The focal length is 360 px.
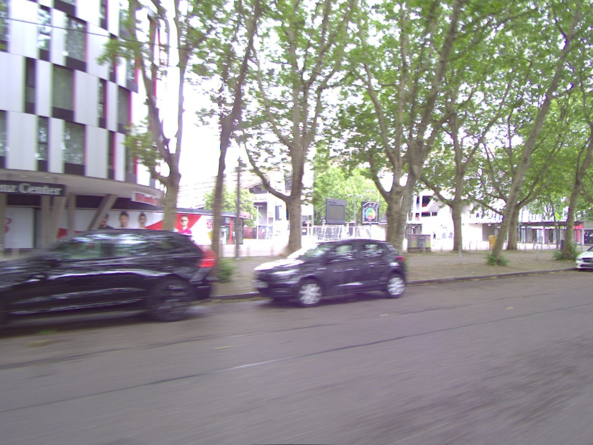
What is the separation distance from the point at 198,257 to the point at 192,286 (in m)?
0.53

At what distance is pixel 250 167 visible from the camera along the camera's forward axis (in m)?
21.2

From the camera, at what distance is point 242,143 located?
23.4 m

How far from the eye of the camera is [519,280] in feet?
40.2

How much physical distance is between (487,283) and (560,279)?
316cm

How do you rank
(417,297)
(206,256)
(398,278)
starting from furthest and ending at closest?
(398,278), (417,297), (206,256)

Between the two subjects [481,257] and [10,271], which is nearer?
[10,271]

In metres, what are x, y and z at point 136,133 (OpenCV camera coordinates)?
(-8.30, -4.41, 18.94)

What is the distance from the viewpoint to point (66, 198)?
1128 inches

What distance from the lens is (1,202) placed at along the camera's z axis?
25.1 meters

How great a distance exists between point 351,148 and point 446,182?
43.1 ft

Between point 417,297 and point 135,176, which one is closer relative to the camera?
point 417,297

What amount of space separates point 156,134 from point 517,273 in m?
17.1

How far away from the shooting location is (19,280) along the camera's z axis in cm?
542

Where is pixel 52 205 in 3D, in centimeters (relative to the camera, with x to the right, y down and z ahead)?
(-1652, -108, 2473)

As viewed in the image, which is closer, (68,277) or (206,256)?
(68,277)

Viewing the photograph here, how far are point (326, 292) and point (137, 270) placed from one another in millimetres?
4183

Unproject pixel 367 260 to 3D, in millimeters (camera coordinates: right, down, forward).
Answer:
(1769, 906, 9030)

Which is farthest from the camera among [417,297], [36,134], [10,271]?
[36,134]

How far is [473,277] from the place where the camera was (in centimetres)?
1352

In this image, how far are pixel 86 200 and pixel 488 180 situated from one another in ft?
131

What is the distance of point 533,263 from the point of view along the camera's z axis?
1853 cm

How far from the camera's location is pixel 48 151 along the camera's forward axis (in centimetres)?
2073
